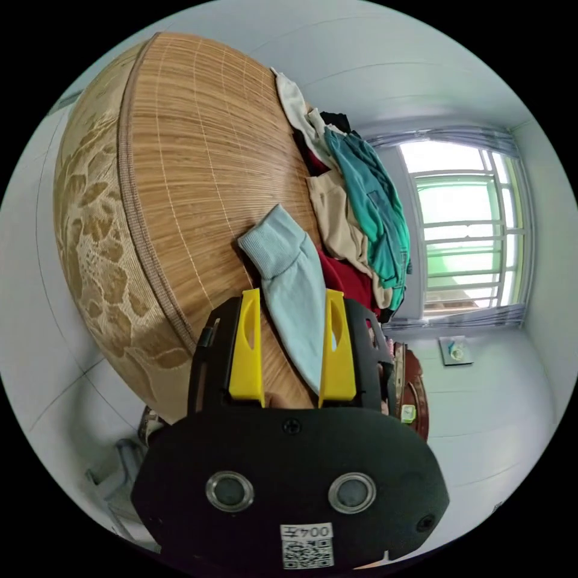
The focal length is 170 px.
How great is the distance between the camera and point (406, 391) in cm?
179.2

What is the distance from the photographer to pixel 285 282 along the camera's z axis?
0.295m

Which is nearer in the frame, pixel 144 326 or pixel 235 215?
pixel 144 326

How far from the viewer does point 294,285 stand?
310mm

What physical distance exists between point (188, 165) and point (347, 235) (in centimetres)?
56.1

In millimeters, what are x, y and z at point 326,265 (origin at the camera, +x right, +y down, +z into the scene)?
(95, -75, 439)

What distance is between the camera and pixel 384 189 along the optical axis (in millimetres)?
681

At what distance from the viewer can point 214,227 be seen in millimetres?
222

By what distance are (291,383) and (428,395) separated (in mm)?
2527

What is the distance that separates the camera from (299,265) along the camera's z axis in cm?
30.5

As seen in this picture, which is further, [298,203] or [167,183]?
[298,203]

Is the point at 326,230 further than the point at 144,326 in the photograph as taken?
Yes

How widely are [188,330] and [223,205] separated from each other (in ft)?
0.627

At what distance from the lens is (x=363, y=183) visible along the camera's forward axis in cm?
59.1

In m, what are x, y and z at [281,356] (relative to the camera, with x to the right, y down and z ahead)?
(-0.018, 0.126, 0.332)

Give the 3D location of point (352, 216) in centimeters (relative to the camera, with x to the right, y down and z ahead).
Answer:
(23.9, -30.0, 59.2)

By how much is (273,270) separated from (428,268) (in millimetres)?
3152

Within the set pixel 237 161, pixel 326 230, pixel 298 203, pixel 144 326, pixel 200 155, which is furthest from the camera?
pixel 326 230

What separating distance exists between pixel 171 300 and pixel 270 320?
0.181m

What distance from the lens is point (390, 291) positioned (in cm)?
76.3

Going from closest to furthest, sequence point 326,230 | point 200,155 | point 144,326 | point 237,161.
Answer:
point 144,326 < point 200,155 < point 237,161 < point 326,230

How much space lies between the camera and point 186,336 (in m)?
0.182

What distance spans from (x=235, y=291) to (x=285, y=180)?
1.107 ft
